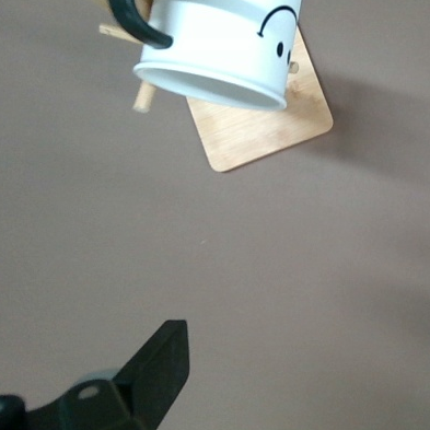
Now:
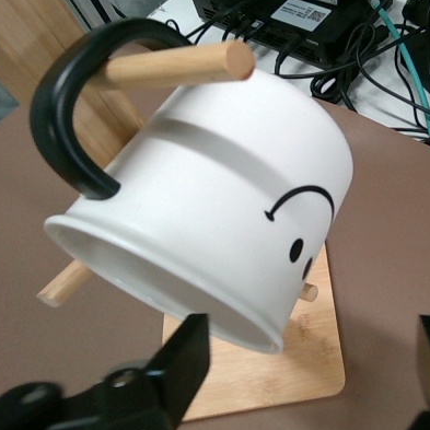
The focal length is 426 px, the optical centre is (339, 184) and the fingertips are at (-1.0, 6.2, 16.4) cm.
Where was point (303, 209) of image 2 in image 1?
[278, 23]
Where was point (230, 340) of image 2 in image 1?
[252, 108]
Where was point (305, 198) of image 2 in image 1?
[277, 16]
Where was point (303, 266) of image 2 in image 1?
[286, 57]
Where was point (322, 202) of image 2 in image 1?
[288, 15]
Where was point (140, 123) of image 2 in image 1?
out of view
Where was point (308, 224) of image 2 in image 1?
[283, 32]
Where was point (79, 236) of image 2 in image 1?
[156, 71]
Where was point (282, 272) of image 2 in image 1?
[275, 64]
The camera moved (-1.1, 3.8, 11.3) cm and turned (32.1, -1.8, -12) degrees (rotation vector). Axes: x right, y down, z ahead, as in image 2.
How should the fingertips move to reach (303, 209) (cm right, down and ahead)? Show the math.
Match in image 1: (278, 23)
Lens distortion: small
With the camera's turn undone = (278, 23) rotated by (-32.1, 1.8, 12) degrees = (303, 261)
Disparity in y = 261 − 209 = 52 px
Pixels from centre = 261 − 184 = 77 px
Depth = (focal length × move down − pixels from centre × move ahead) ÷ disparity = (426 × 3.8 − 77 × 11.3) ÷ 52 = (1618.8 − 870.1) ÷ 52 = 748.7 ÷ 52 = 14.4 cm
Right of the camera = (x − centre x) × depth ÷ focal length = (303 − 339) × 14.4 ÷ 426 = -1.2 cm
Down from the camera = (y − centre y) × depth ÷ focal length = (209 − 184) × 14.4 ÷ 426 = 0.8 cm
Offset = (right, down, depth) − fingertips = (-1.2, 0.8, 14.4) − (-1.0, 6.2, 16.4) = (-0.2, -5.4, -2.0) cm
Between the fingers? no
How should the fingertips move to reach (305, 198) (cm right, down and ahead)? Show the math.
Match in image 1: (277, 16)
Lens distortion: small
With the camera's turn undone = (277, 16) rotated by (-32.1, 1.8, 12) degrees = (304, 255)
Disparity in y = 255 − 198 = 57 px
Pixels from centre = 255 − 184 = 71 px
Depth = (focal length × move down − pixels from centre × move ahead) ÷ disparity = (426 × 3.8 − 71 × 11.3) ÷ 57 = (1618.8 − 802.3) ÷ 57 = 816.5 ÷ 57 = 14.3 cm
Right of the camera = (x − centre x) × depth ÷ focal length = (305 − 339) × 14.3 ÷ 426 = -1.1 cm
Down from the camera = (y − centre y) × depth ÷ focal length = (198 − 184) × 14.3 ÷ 426 = 0.5 cm
Offset = (right, down, depth) − fingertips = (-1.1, 0.5, 14.3) − (-1.0, 6.2, 16.4) = (-0.1, -5.7, -2.1) cm
Between the fingers? no
